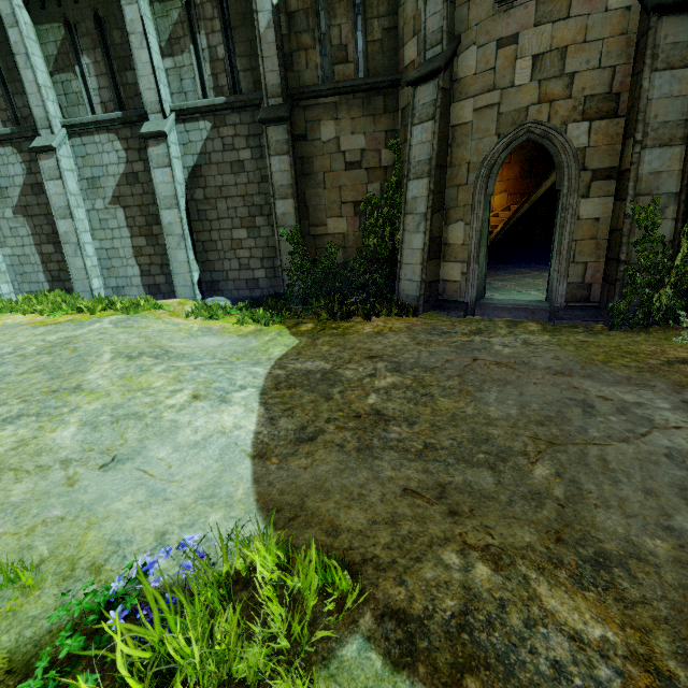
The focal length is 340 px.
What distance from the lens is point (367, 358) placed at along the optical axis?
6152 mm

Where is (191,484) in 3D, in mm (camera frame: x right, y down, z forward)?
(-1429, 1318, 3232)

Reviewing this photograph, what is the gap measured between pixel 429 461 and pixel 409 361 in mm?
2571

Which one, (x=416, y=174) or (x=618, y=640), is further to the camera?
(x=416, y=174)

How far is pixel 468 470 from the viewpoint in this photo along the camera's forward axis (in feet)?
10.9

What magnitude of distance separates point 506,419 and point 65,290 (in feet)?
48.2

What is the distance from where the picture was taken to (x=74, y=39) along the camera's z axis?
33.2ft

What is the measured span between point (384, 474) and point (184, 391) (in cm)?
289

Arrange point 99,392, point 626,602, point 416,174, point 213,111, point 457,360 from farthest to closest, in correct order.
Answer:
point 213,111, point 416,174, point 457,360, point 99,392, point 626,602

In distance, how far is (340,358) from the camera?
6.24 meters

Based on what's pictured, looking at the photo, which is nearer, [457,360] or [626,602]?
[626,602]

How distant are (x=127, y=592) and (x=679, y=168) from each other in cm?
959

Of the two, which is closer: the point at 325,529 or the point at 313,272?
the point at 325,529

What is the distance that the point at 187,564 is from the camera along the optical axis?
91.1 inches

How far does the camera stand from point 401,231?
886cm

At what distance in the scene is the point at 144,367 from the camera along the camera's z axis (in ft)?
17.7

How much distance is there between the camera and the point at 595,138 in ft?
21.9

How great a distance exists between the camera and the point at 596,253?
7.19 metres

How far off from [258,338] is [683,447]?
22.8ft

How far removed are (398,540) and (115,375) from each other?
4738 millimetres

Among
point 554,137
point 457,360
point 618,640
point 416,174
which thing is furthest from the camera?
point 416,174

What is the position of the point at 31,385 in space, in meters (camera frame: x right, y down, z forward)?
(-4.56, 0.60, 5.03)

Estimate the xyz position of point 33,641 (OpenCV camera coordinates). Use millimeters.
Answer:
(-1868, 1791, 2072)
